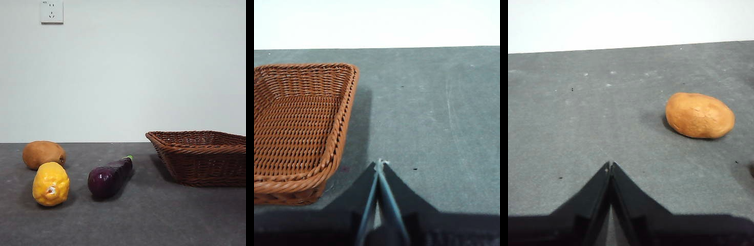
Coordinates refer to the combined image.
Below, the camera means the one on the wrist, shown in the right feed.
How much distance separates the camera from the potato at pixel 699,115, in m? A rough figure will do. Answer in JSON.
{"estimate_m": 0.31}
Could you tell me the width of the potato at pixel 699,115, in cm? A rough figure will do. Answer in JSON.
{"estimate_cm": 6}
